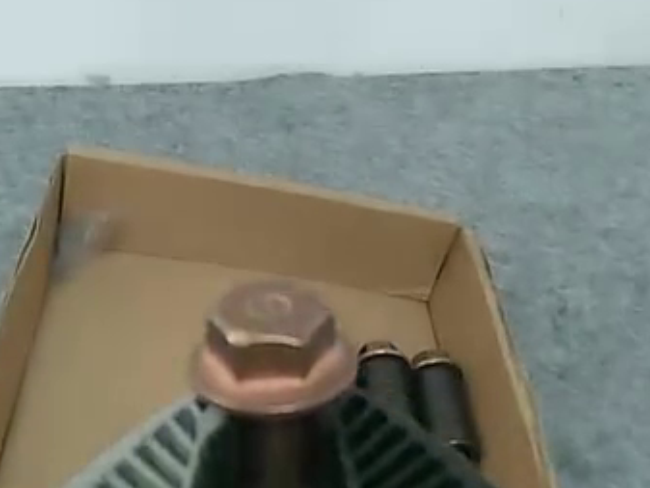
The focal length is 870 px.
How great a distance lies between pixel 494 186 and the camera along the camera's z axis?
486 millimetres

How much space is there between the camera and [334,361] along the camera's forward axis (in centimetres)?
11.5

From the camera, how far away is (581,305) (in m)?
0.415

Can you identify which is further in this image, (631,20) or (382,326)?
(631,20)

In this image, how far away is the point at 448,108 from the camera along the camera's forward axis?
21.35 inches

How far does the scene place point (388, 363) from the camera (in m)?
0.335

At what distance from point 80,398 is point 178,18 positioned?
242mm

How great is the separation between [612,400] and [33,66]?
321mm

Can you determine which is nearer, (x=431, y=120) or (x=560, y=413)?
(x=560, y=413)

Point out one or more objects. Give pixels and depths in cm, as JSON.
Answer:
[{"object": "cardboard box", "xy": [126, 338], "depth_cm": 32.1}, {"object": "copper bolt", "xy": [270, 357], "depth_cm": 11.2}]

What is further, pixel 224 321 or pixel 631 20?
pixel 631 20

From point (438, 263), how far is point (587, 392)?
0.084 metres

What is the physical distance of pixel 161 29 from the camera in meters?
0.468

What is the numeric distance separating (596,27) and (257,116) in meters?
0.286

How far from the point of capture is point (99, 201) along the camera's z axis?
0.350 m

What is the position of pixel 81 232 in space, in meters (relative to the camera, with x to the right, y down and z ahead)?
(-0.096, -0.004, 0.350)

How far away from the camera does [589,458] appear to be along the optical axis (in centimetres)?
33.8

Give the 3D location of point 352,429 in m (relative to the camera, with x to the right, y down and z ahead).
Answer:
(0.003, 0.024, 0.111)
